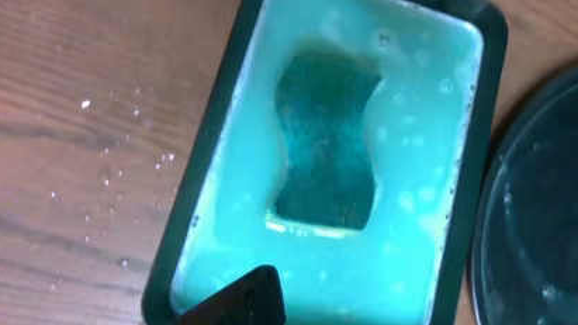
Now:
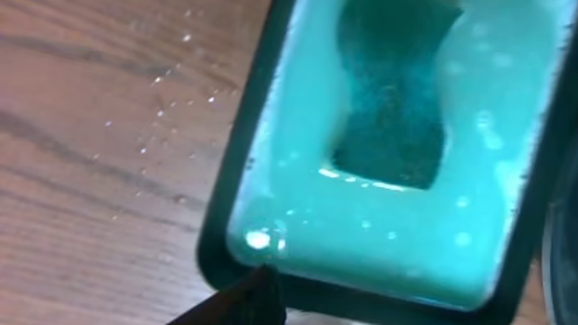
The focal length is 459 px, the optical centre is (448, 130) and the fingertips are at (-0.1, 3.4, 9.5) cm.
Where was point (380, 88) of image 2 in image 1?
[315, 143]
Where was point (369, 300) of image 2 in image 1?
out of view
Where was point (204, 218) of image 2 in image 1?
[150, 275]
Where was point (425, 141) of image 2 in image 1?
[357, 187]
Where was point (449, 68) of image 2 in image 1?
[374, 125]
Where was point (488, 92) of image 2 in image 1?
[409, 144]
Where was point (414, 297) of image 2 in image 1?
out of view
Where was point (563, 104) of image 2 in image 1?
[474, 152]
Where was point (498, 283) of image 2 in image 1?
[432, 317]
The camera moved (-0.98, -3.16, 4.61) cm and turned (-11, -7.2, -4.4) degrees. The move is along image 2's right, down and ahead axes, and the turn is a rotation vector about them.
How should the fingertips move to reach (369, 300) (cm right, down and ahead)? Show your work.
In image 1: out of view, so can't triangulate
Depth ≈ 28.2 cm
Right of the camera = (x − centre x) × depth ÷ focal length = (369 − 448) × 28.2 ÷ 459 = -4.9 cm
Down from the camera = (y − centre y) × depth ÷ focal length = (300 − 130) × 28.2 ÷ 459 = 10.4 cm
Offset = (right, down, depth) − fingertips = (-4.9, 10.4, 28.2) − (-0.1, 3.4, 9.5) = (-4.8, 7.0, 18.7) cm
Between the fingers? no
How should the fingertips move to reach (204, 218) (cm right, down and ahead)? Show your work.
In image 1: (150, 275)
Lens distortion: small
Corrected for the turn = (150, 275) rotated by (11, 7.2, 4.4) degrees = (229, 158)
Disparity in y = 158 − 218 = -60 px
Pixels from centre = 158 − 130 = 28 px
Depth = (focal length × move down − pixels from centre × move ahead) ÷ disparity = (459 × (-3.16) − 28 × 4.61) ÷ (-60) = (-1450.44 − 129.08) ÷ (-60) = -1579.52 ÷ (-60) = 26.3 cm
Right of the camera = (x − centre x) × depth ÷ focal length = (204 − 448) × 26.3 ÷ 459 = -14.0 cm
Down from the camera = (y − centre y) × depth ÷ focal length = (218 − 130) × 26.3 ÷ 459 = 5.0 cm
Offset = (right, down, depth) − fingertips = (-14.0, 5.0, 26.3) − (-0.1, 3.4, 9.5) = (-13.9, 1.6, 16.8) cm
Between the fingers? no
